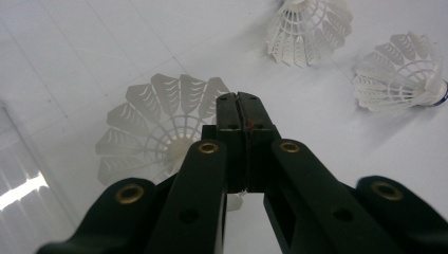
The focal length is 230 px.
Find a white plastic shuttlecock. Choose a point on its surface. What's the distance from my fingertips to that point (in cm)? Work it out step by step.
Where the fingertips would meet: at (234, 117), depth ≈ 10.8 cm
White plastic shuttlecock: at (310, 29), depth ≈ 20.8 cm
Forward = object depth - fingertip depth = 20.8 - 10.8 = 10.0 cm
Right of the fingertips ≈ 7.4 cm
Down from the fingertips ≈ -8.5 cm
Distance = √(forward² + right² + down²) = √(10.0² + 7.4² + (-8.5)²) = 15.1 cm
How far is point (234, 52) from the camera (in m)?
0.200
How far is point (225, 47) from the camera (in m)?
0.200
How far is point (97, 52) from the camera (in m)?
0.179
